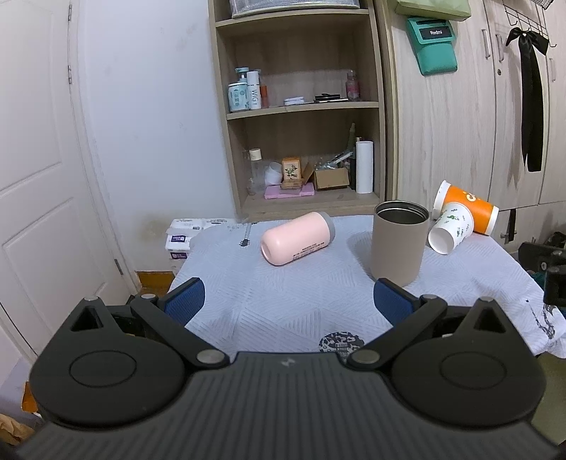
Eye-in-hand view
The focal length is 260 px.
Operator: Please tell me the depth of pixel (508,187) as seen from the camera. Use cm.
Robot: From the viewpoint of this photo, pixel (508,187) is 69.8cm away.
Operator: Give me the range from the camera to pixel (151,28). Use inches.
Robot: Relative to the camera, pixel (151,28) sits at a depth of 33.3in.
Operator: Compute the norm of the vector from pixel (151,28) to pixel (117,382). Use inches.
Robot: The distance from pixel (151,28) to pixel (117,382) is 52.5in.
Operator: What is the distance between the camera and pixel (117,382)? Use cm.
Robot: The distance from the camera to pixel (117,382) is 4.2cm.
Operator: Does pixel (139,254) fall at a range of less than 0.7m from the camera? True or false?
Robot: False.
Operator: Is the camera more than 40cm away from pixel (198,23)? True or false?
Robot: True.
